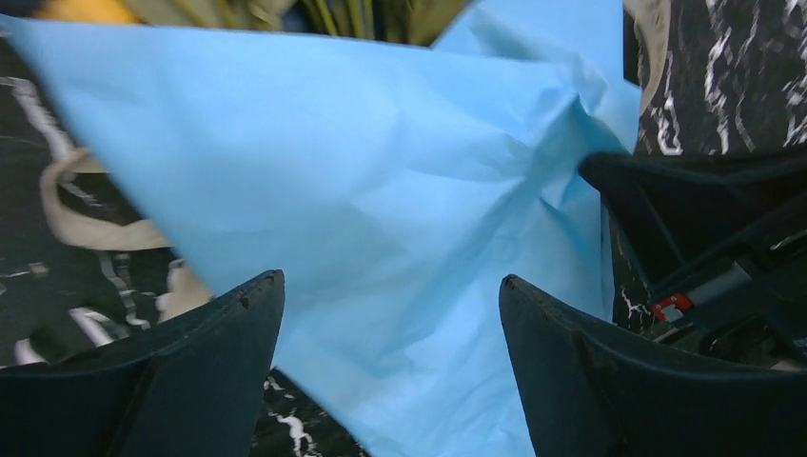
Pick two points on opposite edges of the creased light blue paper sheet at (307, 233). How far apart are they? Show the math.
Physical size ≈ 16.9 cm
Edges: (297, 382), (321, 38)
Size in pixels = √((321 − 297)² + (382 − 38)²) = 345 px
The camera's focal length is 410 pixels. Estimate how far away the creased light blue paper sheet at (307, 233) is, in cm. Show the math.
Depth = focal length × physical size ÷ size in pixels = 410 × 16.9 ÷ 345 = 20.1 cm
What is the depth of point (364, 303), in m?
0.211
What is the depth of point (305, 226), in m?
0.190
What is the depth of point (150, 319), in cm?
22.3
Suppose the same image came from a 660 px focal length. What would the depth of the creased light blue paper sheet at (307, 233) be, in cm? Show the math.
Depth = focal length × physical size ÷ size in pixels = 660 × 16.9 ÷ 345 = 32.3 cm
